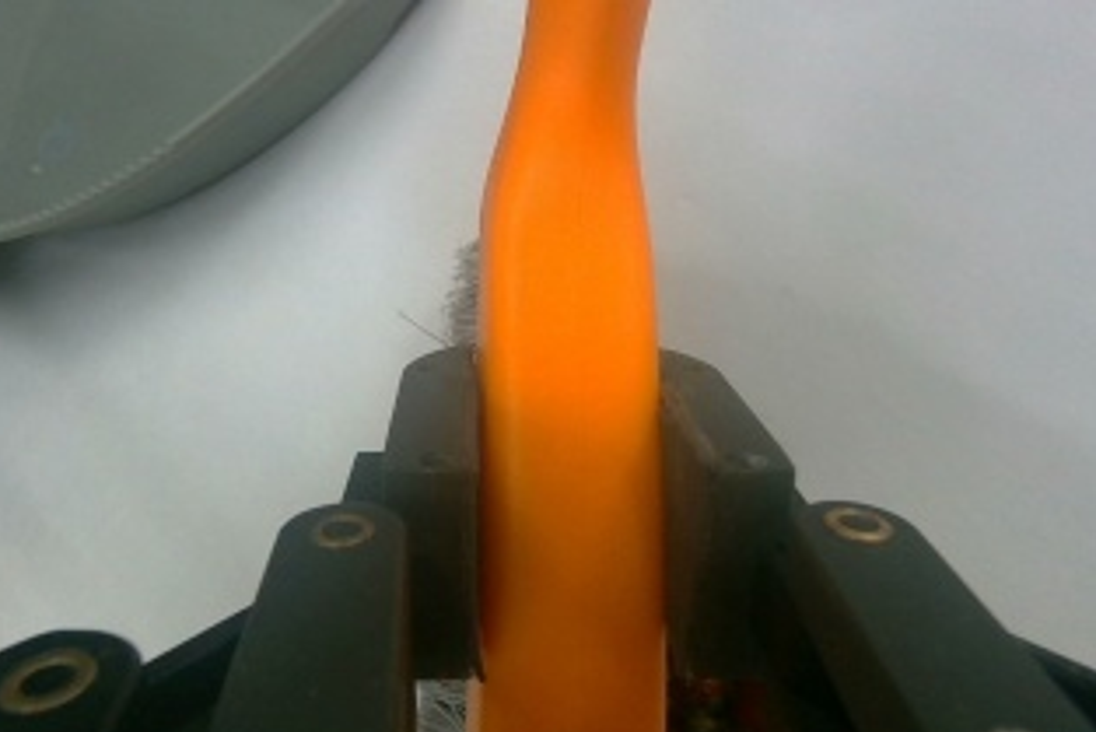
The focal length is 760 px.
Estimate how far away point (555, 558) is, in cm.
8.5
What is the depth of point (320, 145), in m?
0.192
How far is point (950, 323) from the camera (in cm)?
13.8
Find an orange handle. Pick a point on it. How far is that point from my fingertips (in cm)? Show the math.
Where the fingertips would meet: at (559, 478), depth ≈ 11.2 cm
Orange handle: at (569, 698), depth ≈ 8.1 cm
Forward = object depth - fingertip depth = 8.1 - 11.2 = -3.1 cm
Right of the fingertips ≈ -0.1 cm
Down from the fingertips ≈ 2.1 cm
Total distance = sqrt(forward^2 + right^2 + down^2) = sqrt((-3.1)^2 + (-0.1)^2 + 2.1^2) = 3.7 cm
